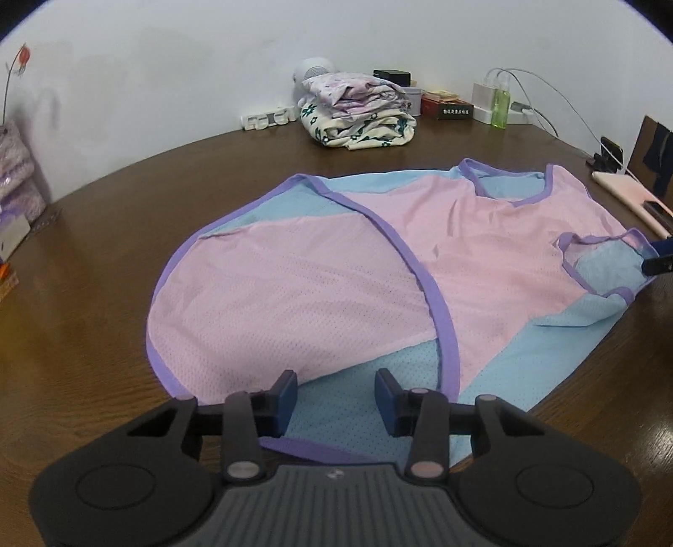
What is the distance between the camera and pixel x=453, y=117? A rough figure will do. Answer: about 53cm
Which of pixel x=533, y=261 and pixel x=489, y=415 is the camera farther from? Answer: pixel x=533, y=261
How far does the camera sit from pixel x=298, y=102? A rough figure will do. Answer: about 53cm
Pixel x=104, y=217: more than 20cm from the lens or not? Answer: yes
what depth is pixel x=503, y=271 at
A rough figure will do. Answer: about 22cm
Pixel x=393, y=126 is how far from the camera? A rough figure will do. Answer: about 40cm
